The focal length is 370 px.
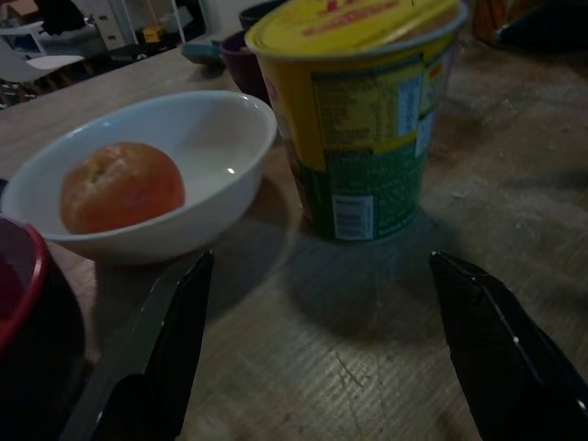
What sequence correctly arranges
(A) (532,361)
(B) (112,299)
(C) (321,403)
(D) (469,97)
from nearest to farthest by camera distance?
(A) (532,361)
(C) (321,403)
(B) (112,299)
(D) (469,97)

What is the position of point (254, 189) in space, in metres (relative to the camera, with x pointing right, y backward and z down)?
(-0.023, -0.217, -0.022)

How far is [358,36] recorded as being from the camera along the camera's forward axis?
141 millimetres

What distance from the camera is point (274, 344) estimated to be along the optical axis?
0.17m

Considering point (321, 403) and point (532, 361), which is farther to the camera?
point (321, 403)

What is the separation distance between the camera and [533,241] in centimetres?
19.4

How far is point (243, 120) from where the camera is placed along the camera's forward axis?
0.860 feet

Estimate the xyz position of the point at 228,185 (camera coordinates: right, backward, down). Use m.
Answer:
(-0.033, -0.186, -0.021)

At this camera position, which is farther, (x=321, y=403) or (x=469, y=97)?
(x=469, y=97)

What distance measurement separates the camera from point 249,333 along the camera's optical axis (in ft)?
0.58

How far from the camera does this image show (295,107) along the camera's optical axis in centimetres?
16.5

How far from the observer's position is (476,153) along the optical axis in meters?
0.26

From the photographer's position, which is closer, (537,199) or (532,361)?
(532,361)

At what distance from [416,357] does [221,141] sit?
204mm

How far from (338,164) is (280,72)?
0.05 m

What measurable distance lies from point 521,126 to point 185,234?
0.26 m

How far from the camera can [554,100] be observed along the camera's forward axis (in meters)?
0.30

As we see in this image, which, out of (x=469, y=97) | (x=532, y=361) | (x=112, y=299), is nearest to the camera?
(x=532, y=361)

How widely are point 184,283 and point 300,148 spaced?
116 millimetres

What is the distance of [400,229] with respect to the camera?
8.33 inches

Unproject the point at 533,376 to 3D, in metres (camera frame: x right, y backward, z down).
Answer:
(0.041, -0.062, 0.025)

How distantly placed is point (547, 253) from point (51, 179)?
29.7 cm

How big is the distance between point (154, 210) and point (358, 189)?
0.11 meters
